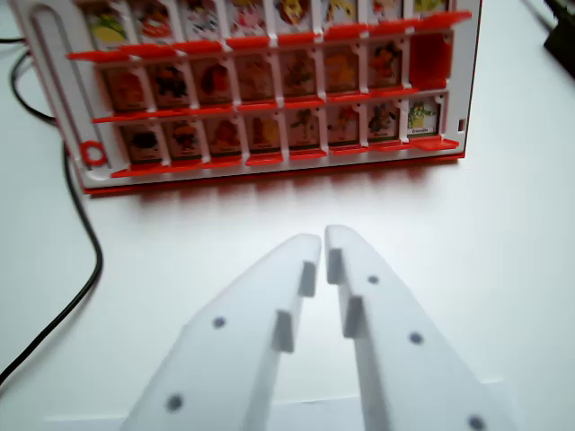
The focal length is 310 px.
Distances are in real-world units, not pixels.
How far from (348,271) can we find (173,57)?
0.651 feet

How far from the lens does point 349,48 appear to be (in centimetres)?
22.0

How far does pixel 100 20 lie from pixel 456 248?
29.3 centimetres

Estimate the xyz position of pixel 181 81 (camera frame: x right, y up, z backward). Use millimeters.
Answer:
(-78, 89, -222)

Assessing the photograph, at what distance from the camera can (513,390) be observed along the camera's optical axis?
19.4cm

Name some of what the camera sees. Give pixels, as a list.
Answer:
- black cable [99,259]

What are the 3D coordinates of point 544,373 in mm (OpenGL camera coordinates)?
(162, -108, -197)

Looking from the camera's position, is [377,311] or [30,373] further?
[30,373]

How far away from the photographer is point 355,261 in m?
0.087

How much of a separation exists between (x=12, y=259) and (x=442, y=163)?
350 mm

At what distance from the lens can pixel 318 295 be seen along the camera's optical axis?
0.223m

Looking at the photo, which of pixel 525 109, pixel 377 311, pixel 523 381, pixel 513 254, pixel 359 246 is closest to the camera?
pixel 377 311

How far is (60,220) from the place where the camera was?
0.250m

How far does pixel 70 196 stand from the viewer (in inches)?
10.14

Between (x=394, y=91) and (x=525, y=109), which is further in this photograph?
(x=525, y=109)

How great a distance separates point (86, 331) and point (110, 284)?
3.4 cm

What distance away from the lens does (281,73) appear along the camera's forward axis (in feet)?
0.735

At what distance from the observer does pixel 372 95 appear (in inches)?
8.78
